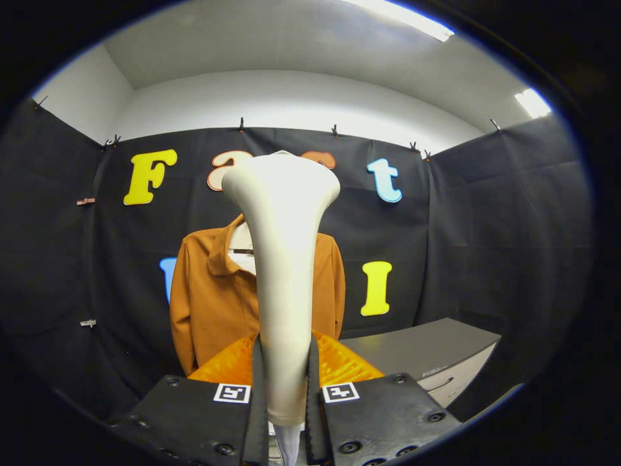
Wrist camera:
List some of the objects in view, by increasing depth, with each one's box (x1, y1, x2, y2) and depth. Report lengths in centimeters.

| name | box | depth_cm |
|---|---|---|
| brown jacket | [170, 214, 345, 375] | 46.6 |
| black curtain | [88, 128, 429, 396] | 77.9 |
| yellow letter | [124, 150, 177, 205] | 83.2 |
| yellow letter | [207, 150, 253, 192] | 89.5 |
| yellow letter | [361, 261, 392, 316] | 99.8 |
| blue letter | [367, 158, 402, 203] | 102.8 |

